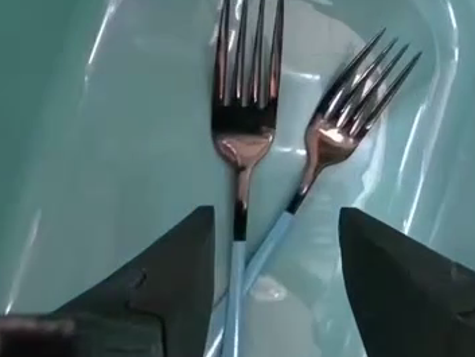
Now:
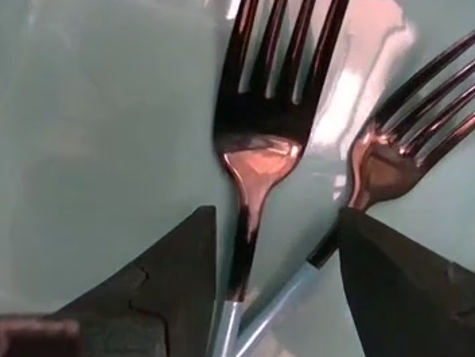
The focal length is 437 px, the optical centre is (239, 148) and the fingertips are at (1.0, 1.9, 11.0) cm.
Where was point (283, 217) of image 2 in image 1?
[264, 183]
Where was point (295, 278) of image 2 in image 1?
[278, 224]
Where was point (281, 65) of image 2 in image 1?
[249, 85]
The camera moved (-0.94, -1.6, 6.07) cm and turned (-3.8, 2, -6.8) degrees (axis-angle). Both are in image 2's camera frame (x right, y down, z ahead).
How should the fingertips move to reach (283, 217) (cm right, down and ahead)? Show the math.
In image 1: (264, 183)
Lens distortion: small
With the camera's turn undone = (264, 183) rotated by (3.8, -2, 6.8) degrees = (246, 156)
Disparity in y = 156 - 217 = -61 px
Pixels from centre = 156 - 148 = 8 px
Depth = (focal length * move down - pixels from centre * move ahead) / disparity = (437 * (-1.6) - 8 * 6.07) / (-61) = (-699.2 - 48.56) / (-61) = -747.76 / (-61) = 12.3 cm
Right of the camera = (x - centre x) * depth / focal length = (283 - 239) * 12.3 / 437 = 1.2 cm
Down from the camera = (y - centre y) * depth / focal length = (217 - 148) * 12.3 / 437 = 1.9 cm
Offset = (right, down, depth) - fingertips = (1.2, 1.9, 12.3) - (1.0, 1.9, 11.0) = (0.2, 0.0, 1.3) cm
Would the fingertips close on that exact spot? maybe
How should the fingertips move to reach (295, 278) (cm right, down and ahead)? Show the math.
In image 1: (278, 224)
Lens distortion: small
With the camera's turn undone = (278, 224) rotated by (3.8, -2, 6.8) degrees = (255, 197)
Disparity in y = 197 - 278 = -81 px
Pixels from centre = 197 - 148 = 49 px
Depth = (focal length * move down - pixels from centre * move ahead) / disparity = (437 * (-1.6) - 49 * 6.07) / (-81) = (-699.2 - 297.43) / (-81) = -996.63 / (-81) = 12.3 cm
Right of the camera = (x - centre x) * depth / focal length = (295 - 239) * 12.3 / 437 = 1.6 cm
Down from the camera = (y - centre y) * depth / focal length = (278 - 148) * 12.3 / 437 = 3.7 cm
Offset = (right, down, depth) - fingertips = (1.6, 3.7, 12.3) - (1.0, 1.9, 11.0) = (0.6, 1.8, 1.3) cm
Would the fingertips close on that exact spot? no
